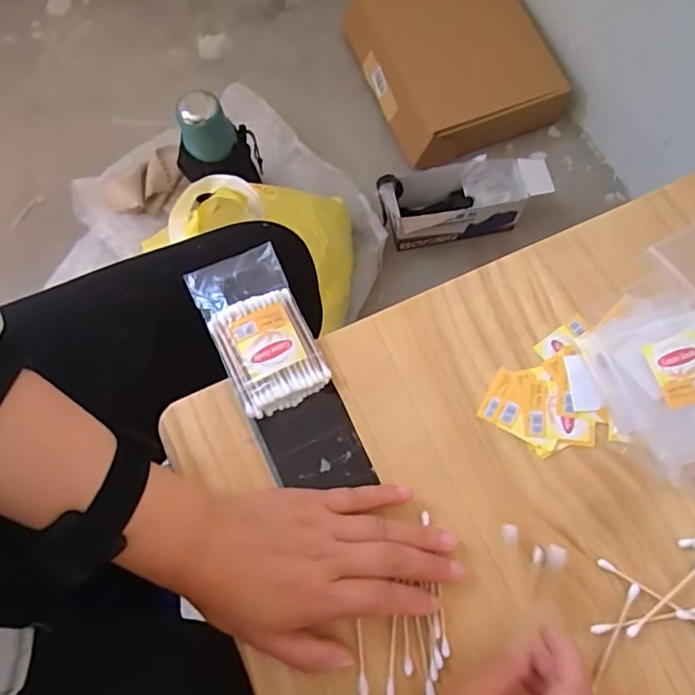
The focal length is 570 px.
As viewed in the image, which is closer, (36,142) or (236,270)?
(236,270)

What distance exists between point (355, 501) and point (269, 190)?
0.534 m

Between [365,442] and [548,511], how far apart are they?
12.2cm

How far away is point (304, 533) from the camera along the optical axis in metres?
0.324

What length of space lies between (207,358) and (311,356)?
11.1cm

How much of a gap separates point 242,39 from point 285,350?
3.415ft

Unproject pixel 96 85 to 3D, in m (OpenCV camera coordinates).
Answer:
(-0.512, -0.533, 1.153)

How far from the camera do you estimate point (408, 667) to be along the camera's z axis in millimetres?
329

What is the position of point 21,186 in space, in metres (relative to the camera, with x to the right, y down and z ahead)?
(-0.676, -0.333, 1.171)

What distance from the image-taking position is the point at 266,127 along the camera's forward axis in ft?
3.447

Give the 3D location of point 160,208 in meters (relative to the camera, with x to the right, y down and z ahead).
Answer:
(-0.318, -0.237, 0.962)

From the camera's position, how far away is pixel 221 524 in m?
0.318

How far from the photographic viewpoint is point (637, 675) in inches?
12.96

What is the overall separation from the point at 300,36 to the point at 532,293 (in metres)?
1.041

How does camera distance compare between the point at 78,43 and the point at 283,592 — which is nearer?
the point at 283,592

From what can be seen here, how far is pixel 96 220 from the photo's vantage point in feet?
3.154

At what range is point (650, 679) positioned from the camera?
1.078 ft

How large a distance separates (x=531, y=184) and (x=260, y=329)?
71.6 centimetres

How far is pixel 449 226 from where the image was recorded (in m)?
0.951

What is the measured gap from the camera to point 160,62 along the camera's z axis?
115.4cm

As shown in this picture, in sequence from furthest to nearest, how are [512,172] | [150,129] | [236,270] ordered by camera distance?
[150,129] → [512,172] → [236,270]

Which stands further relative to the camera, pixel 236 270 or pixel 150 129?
pixel 150 129

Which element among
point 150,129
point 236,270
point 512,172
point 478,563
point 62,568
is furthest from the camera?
point 150,129
